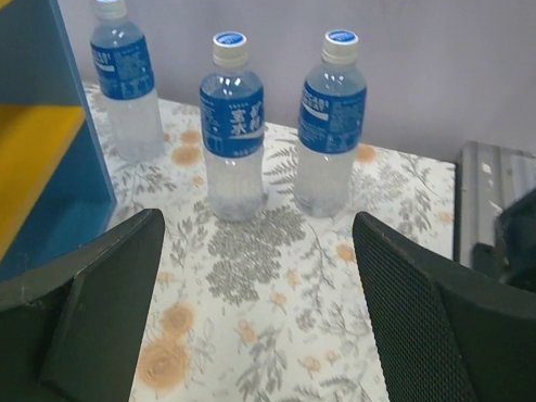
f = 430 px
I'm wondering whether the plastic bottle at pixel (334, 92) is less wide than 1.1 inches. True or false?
False.
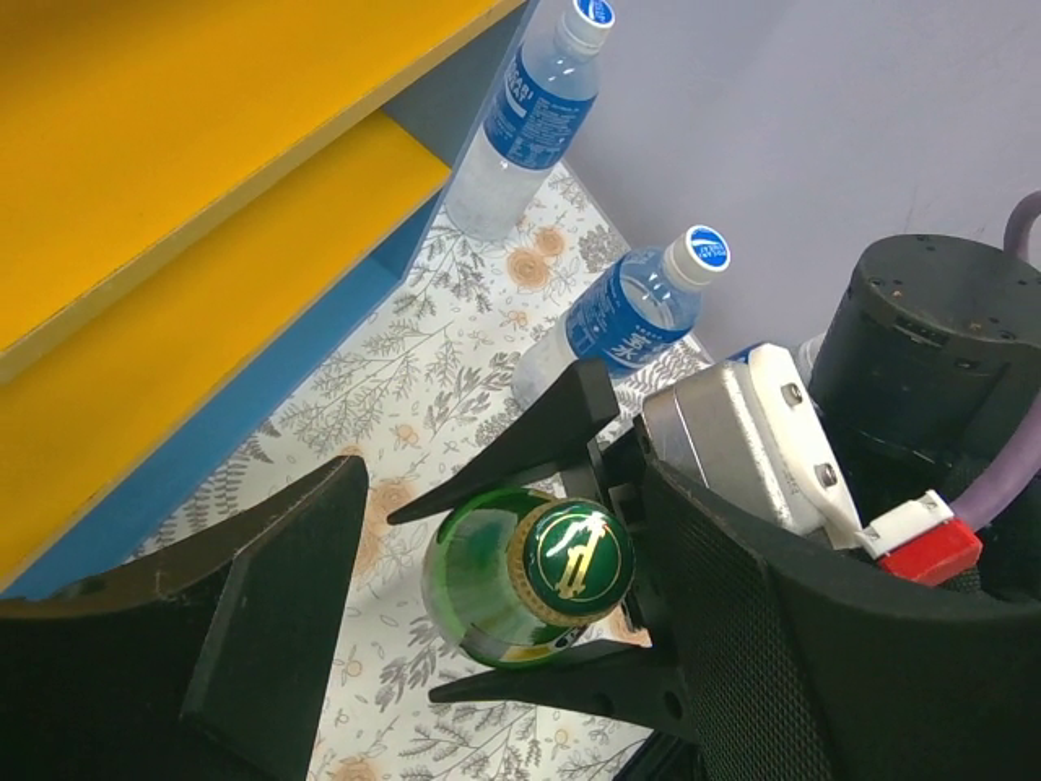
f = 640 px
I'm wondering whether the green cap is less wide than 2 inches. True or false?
True.
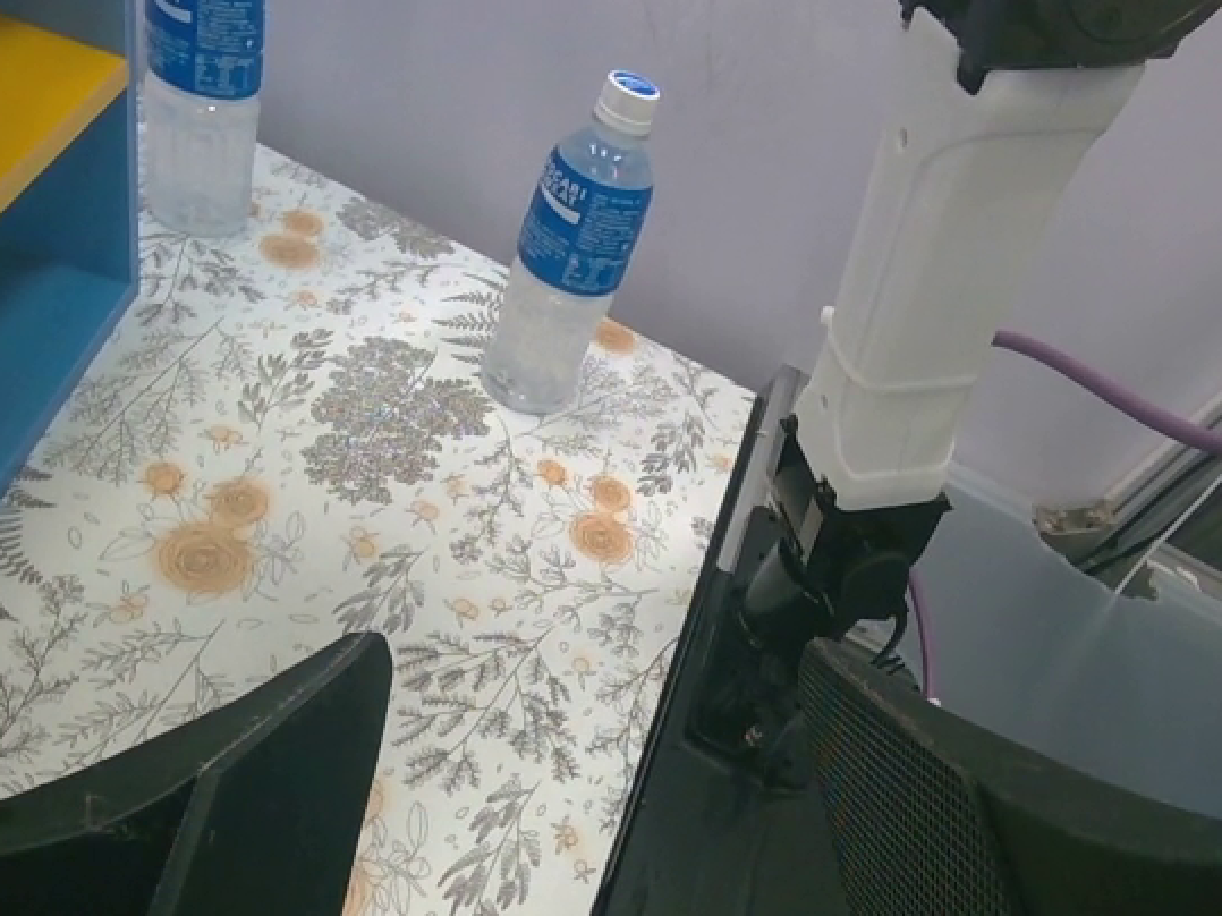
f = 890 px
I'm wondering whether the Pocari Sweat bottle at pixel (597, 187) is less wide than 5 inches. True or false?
True.
